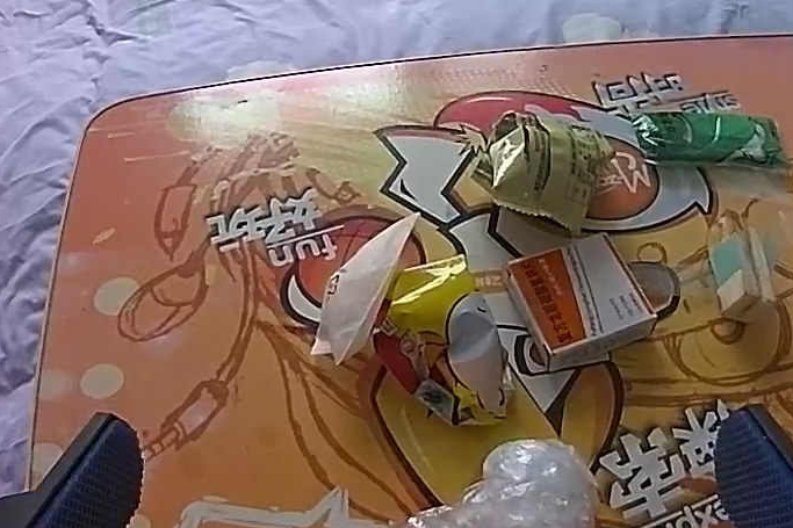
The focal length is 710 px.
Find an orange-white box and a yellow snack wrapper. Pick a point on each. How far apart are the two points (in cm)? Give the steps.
Orange-white box: at (577, 305), depth: about 29.0 cm
Yellow snack wrapper: at (445, 346), depth: about 27.0 cm
Offset in the image plane: about 5.7 cm
Depth offset = 29.0 - 27.0 = 2.0 cm
Straight-line distance = sqrt(offset in the image plane^2 + depth offset^2) = sqrt(5.7^2 + 2.0^2) = 6.0 cm
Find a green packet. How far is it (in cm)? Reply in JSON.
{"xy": [712, 138], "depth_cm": 37.0}
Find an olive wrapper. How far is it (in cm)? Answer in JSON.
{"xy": [533, 160], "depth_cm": 30.1}
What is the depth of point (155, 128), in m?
0.388
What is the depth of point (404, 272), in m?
0.296
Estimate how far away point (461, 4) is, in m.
0.887
